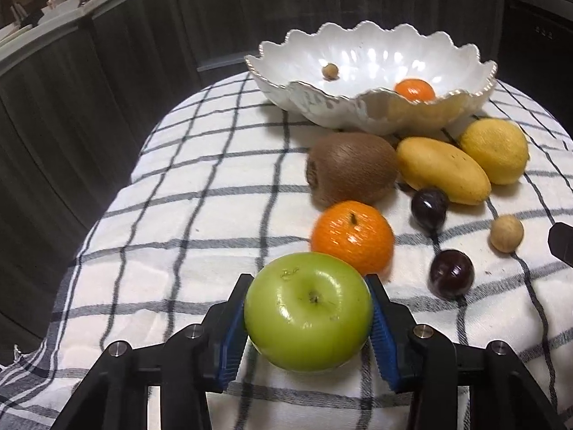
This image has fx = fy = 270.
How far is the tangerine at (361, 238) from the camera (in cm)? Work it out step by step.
Physical size ≈ 4.4 cm
Opposite edges: (319, 218), (392, 253)
Size in the image = √((392 - 319)² + (253 - 218)²) = 81 px
Distance = focal length × physical size / size in the image = 270 × 4.4 / 81 = 14.7 cm
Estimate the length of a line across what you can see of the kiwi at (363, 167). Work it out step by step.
Physical size ≈ 6.1 cm
Opposite edges: (306, 170), (397, 166)
Size in the image = √((397 - 306)² + (170 - 166)²) = 91 px
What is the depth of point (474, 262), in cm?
15.0
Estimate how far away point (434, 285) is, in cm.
13.3
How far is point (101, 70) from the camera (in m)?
0.673
